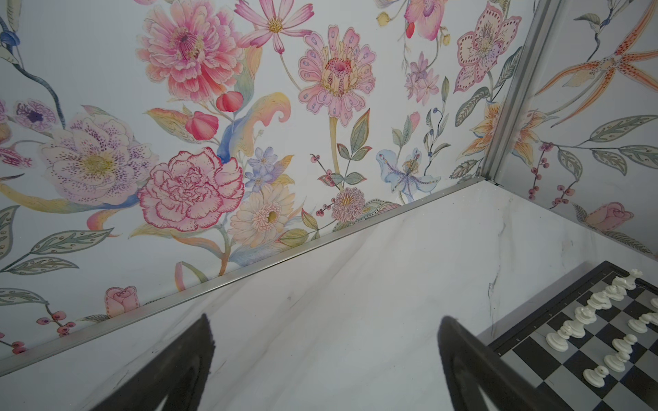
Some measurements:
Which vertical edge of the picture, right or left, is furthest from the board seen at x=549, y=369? Left.
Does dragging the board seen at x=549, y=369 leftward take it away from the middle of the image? No.
